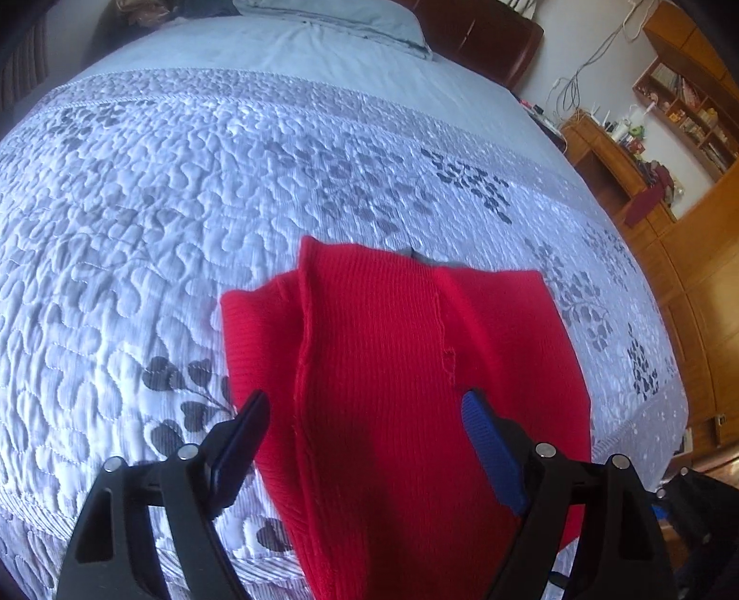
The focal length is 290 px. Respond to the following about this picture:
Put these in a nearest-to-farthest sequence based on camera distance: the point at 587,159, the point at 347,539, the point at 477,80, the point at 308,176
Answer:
1. the point at 347,539
2. the point at 308,176
3. the point at 477,80
4. the point at 587,159

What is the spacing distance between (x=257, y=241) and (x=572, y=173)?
3.738 feet

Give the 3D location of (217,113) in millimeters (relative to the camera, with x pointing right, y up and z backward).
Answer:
(-192, 242, -280)

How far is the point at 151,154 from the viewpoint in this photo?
0.683 ft

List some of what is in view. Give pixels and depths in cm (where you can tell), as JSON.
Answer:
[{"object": "quilted bedspread", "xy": [175, 227], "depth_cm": 18.7}, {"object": "small red knit garment", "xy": [394, 370], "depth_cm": 17.7}, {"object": "pillow", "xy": [328, 14]}]

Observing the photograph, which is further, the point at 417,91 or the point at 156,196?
the point at 417,91

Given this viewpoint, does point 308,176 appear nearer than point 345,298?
No

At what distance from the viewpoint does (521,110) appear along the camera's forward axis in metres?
1.071

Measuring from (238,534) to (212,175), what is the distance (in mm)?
283

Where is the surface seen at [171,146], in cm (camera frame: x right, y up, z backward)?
(-20.8, 16.6, -22.4)

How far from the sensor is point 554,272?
0.388 metres

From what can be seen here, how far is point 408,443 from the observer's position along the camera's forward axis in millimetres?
153

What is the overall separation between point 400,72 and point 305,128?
566 mm

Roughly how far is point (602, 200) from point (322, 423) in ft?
8.959

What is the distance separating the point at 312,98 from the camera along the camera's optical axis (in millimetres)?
389

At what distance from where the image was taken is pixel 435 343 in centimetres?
20.0

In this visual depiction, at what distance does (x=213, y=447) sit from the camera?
0.069 metres

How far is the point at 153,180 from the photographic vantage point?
7.74 inches
